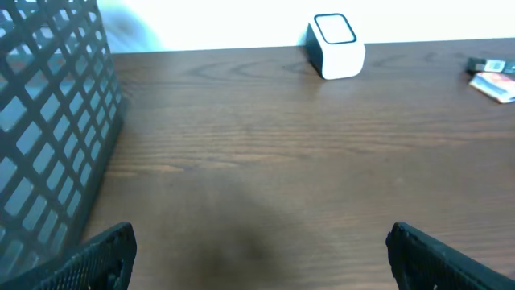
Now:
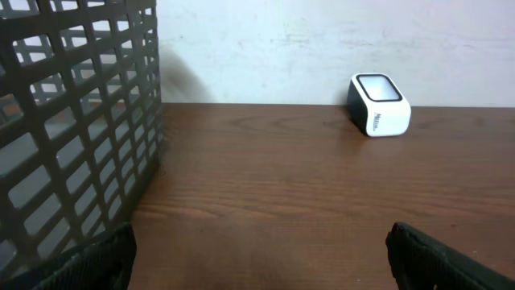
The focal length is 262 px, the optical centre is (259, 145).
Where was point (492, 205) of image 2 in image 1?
[421, 139]
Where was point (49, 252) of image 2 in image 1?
[34, 224]
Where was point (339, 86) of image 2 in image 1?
[299, 25]
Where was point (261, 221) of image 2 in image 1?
[224, 170]
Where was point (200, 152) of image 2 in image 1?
[162, 108]
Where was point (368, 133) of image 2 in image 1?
[325, 77]
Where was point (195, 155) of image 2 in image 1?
[157, 111]
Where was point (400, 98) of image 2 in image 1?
[354, 39]
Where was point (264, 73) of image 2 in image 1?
[220, 15]
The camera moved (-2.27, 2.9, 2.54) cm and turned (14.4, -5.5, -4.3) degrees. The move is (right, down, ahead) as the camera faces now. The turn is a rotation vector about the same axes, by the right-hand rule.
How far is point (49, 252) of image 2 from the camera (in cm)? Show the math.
In image 1: (34, 224)
Lens distortion: small
Corrected for the turn = (34, 224) rotated by (-14.4, 5.5, 4.3) degrees = (47, 276)
Parallax in y = 276 - 252 = 24 px
Pixels from centre = 276 - 145 = 131 px
Depth = (focal length × move down - pixels from centre × move ahead) / parallax = (262 × 2.9 - 131 × 2.54) / 24 = (759.8 - 332.74) / 24 = 427.06 / 24 = 17.8 cm
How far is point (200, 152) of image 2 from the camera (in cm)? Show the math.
In image 1: (162, 108)
Lens distortion: small
Corrected for the turn = (162, 108) rotated by (-14.4, 5.5, 4.3) degrees = (191, 168)
Parallax in y = 168 - 152 = 16 px
Pixels from centre = 168 - 145 = 23 px
Depth = (focal length × move down - pixels from centre × move ahead) / parallax = (262 × 2.9 - 23 × 2.54) / 16 = (759.8 - 58.42) / 16 = 701.38 / 16 = 43.8 cm
